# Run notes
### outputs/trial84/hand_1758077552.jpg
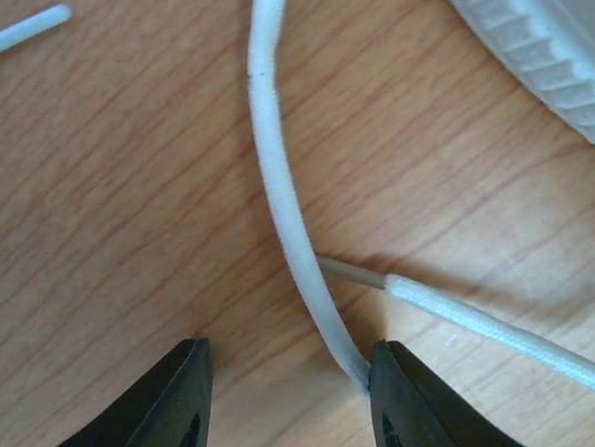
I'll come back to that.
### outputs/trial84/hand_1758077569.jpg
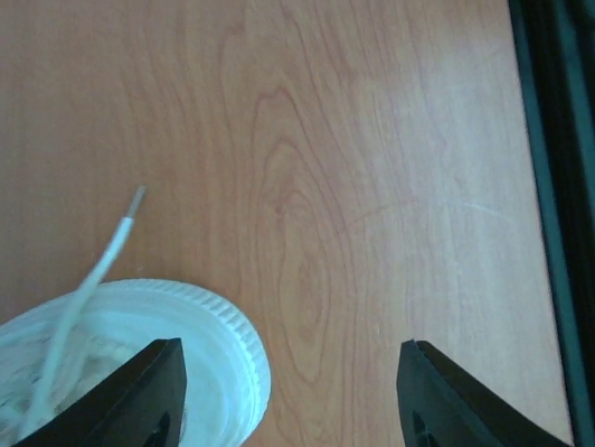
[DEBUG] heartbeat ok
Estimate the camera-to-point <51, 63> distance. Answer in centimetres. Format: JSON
{"value_cm": 24.0}

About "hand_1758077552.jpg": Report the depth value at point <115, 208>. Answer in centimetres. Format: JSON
{"value_cm": 8.8}

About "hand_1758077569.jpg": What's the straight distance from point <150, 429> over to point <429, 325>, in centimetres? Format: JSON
{"value_cm": 19.1}

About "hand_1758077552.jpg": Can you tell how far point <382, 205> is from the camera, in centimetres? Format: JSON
{"value_cm": 9.0}

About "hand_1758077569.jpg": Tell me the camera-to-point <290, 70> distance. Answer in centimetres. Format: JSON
{"value_cm": 24.2}

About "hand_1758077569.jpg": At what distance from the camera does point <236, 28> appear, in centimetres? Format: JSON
{"value_cm": 24.2}

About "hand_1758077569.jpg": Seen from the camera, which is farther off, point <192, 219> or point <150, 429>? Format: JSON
{"value": "point <192, 219>"}

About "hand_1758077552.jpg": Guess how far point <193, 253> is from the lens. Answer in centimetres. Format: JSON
{"value_cm": 9.1}

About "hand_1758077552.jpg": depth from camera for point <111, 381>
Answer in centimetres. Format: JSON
{"value_cm": 9.9}

